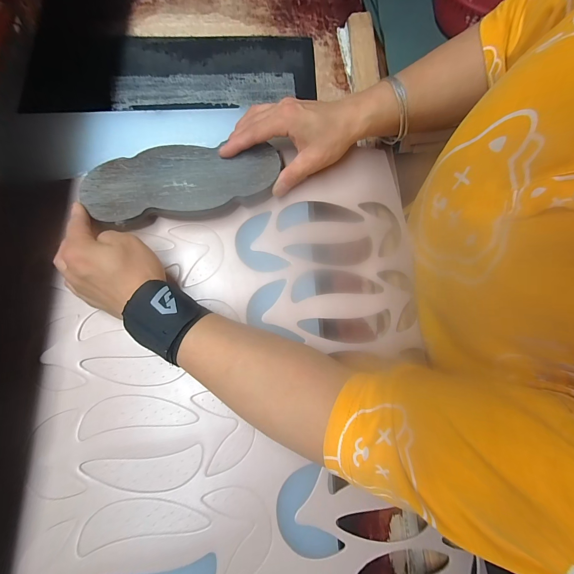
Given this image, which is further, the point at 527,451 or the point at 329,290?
the point at 329,290

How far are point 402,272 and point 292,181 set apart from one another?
0.507 feet

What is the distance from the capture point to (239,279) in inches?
10.90

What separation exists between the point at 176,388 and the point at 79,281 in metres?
0.12

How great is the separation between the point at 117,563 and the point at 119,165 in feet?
1.14

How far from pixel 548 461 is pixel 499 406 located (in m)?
0.03

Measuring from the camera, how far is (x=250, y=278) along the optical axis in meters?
0.28

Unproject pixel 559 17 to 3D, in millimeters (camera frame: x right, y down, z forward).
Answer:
(201, -198, 203)

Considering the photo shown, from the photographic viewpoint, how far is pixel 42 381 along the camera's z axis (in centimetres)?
24.7

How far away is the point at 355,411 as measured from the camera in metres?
0.18

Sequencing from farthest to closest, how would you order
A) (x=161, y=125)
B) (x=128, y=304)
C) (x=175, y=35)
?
(x=175, y=35) → (x=161, y=125) → (x=128, y=304)

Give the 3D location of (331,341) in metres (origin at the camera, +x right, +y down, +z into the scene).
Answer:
(0.043, 0.053, 0.269)

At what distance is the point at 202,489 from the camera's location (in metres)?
0.23

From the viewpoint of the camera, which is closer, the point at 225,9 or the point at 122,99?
the point at 122,99

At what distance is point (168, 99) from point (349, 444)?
0.46 m

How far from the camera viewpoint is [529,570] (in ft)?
0.44

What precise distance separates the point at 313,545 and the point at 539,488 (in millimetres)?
179

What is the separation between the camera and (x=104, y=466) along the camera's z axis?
0.23 metres

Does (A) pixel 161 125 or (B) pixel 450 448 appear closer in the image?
(B) pixel 450 448

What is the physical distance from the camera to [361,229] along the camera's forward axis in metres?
0.30

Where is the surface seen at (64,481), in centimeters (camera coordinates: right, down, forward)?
(-18.6, 16.3, 23.1)

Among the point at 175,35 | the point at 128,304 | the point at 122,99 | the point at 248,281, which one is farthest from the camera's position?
the point at 175,35

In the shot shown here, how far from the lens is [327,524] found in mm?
226
